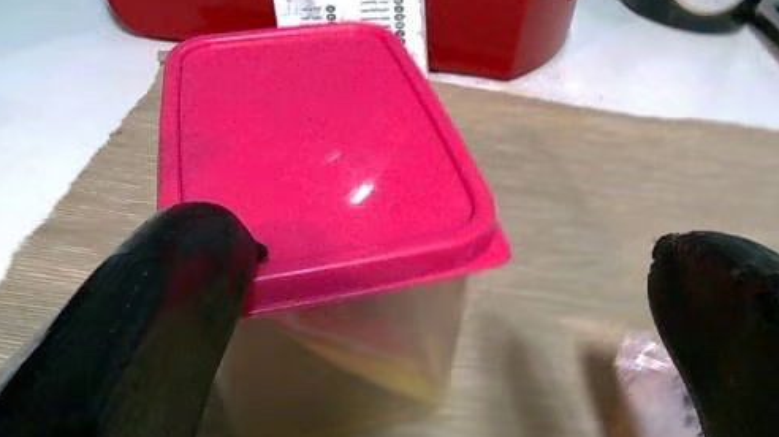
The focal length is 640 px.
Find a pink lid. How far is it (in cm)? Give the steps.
Location: (314, 130)
Edge pixels: (159, 188), (458, 133)
Span in the image = sqrt((458 - 159)^2 + (188 - 133)^2) = 304 px
Actual span: about 6.3 cm
Distance = focal length * actual span / span in the image = 640 * 6.3 / 304 = 13.3 cm
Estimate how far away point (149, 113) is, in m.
0.242
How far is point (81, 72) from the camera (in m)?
0.268
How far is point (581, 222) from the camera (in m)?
0.219
